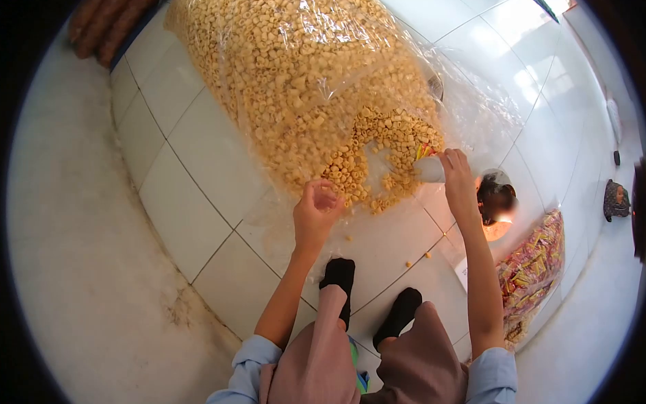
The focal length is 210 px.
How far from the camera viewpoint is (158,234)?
1.788 feet

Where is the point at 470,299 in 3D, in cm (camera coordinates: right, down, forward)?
(24.8, 16.2, 26.0)

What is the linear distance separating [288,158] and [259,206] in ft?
0.373

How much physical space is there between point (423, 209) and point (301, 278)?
1.064 feet

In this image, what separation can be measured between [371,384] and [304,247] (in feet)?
1.853

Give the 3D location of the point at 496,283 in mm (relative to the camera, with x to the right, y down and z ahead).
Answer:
(259, 119, 216)

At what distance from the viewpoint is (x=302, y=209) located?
333mm

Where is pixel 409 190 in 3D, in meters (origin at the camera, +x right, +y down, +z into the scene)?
(0.197, -0.028, 0.451)

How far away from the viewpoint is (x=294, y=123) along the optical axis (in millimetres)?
379

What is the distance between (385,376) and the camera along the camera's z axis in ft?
0.936

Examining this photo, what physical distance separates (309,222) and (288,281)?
104 mm

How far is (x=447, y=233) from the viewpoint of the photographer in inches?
18.47

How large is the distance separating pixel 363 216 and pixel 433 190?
0.572 ft

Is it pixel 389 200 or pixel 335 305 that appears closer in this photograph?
pixel 335 305

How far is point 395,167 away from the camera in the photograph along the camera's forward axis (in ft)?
1.549

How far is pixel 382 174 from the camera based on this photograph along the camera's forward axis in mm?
483

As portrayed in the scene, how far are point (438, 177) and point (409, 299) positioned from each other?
0.328 meters

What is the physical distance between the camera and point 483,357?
0.515 ft

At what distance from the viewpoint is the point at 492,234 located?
43.9cm
